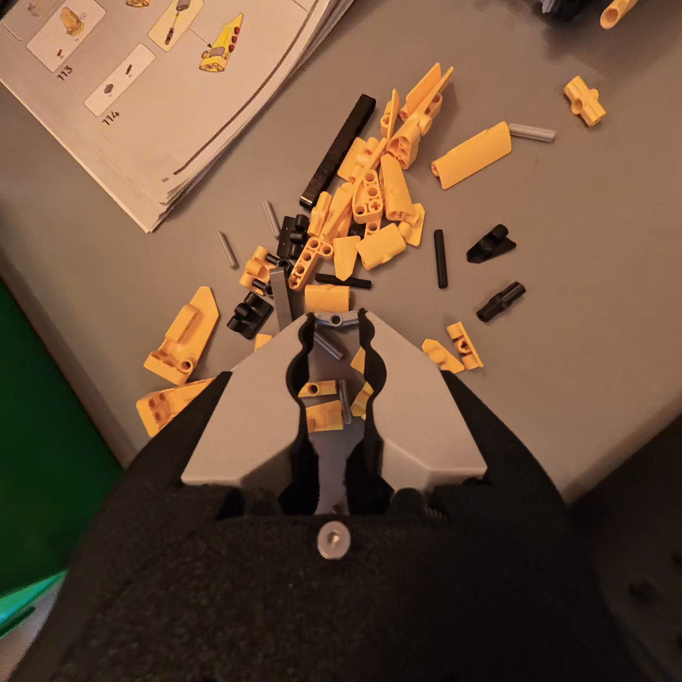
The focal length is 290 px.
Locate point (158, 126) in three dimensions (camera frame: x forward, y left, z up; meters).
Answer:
(0.178, 0.114, 0.133)

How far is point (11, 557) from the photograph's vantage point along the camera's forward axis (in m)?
0.105

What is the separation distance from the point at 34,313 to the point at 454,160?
0.892 feet

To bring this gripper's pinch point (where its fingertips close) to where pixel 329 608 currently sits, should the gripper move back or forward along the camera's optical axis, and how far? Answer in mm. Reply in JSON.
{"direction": "back", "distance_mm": 110}

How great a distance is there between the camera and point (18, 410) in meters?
0.142

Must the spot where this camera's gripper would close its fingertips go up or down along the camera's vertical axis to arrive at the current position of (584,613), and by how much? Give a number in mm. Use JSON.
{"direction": "down", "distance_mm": 57}

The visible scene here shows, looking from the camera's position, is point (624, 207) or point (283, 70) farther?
point (283, 70)

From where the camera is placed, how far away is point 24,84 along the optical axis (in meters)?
0.195

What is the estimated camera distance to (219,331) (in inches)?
6.65

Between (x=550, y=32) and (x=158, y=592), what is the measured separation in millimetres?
270

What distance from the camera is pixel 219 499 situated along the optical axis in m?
0.059

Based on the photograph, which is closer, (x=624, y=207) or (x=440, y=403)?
(x=440, y=403)

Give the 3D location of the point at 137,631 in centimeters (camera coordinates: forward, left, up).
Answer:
(4.0, 2.8, -4.1)

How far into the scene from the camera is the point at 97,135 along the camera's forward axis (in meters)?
0.183

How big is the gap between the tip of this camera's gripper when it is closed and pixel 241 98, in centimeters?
14.5

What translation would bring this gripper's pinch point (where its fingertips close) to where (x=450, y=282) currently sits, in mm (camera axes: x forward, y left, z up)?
(1, -59, 17)

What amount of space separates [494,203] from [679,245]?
0.089 meters

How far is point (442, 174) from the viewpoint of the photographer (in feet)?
0.496

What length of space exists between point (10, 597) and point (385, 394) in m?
0.175

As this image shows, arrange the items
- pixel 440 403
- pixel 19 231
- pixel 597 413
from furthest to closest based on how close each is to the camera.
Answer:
1. pixel 19 231
2. pixel 597 413
3. pixel 440 403

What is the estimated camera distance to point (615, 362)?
140mm

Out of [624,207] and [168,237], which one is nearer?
[624,207]

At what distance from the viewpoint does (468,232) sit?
0.153 m

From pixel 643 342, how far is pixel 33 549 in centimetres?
28.0

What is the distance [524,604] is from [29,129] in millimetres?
337

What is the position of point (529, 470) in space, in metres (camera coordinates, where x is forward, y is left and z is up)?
(0.065, -0.043, -0.029)

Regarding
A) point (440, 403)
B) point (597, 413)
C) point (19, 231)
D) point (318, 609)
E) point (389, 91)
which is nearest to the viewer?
point (318, 609)
